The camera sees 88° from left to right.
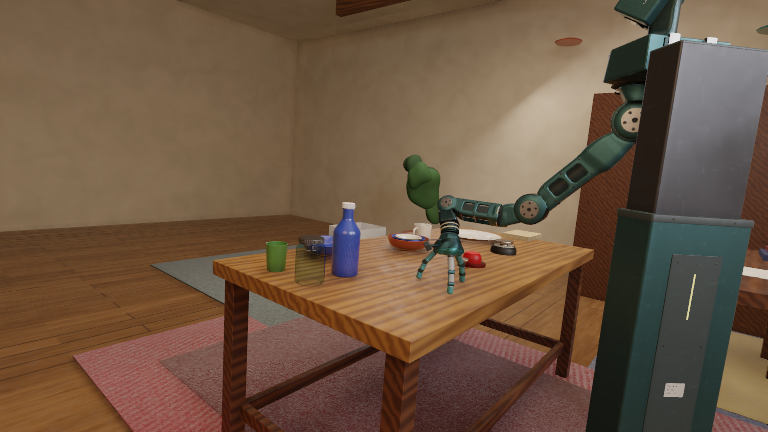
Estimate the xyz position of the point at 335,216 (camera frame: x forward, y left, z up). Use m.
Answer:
(7.047, 0.851, -0.009)

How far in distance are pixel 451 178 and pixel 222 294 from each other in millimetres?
3451

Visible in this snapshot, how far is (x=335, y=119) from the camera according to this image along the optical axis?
6.92 metres

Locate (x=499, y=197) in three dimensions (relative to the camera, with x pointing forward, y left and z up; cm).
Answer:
(511.6, -147.1, 23.6)

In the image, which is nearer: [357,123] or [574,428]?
[574,428]

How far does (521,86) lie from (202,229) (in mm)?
4674

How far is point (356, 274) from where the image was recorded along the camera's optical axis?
1.32 metres

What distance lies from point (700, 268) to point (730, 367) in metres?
2.37

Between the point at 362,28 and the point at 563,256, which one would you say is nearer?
the point at 563,256

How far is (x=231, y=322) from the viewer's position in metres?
1.40

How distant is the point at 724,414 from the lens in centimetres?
198.2

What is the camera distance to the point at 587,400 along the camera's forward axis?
2.00 m

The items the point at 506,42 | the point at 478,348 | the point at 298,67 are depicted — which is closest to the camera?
the point at 478,348

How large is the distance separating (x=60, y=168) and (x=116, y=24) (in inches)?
78.95

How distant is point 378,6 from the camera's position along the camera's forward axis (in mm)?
4750

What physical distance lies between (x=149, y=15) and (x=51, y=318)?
15.415 ft

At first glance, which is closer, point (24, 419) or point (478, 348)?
point (24, 419)

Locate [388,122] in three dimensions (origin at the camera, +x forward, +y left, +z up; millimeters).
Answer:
(6190, -69, 1441)

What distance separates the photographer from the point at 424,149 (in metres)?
5.80

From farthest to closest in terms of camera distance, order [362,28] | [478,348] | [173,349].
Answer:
[362,28] → [478,348] → [173,349]

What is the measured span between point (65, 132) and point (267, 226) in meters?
2.79

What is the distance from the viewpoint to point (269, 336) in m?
2.45

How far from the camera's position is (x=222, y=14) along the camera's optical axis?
6233 millimetres
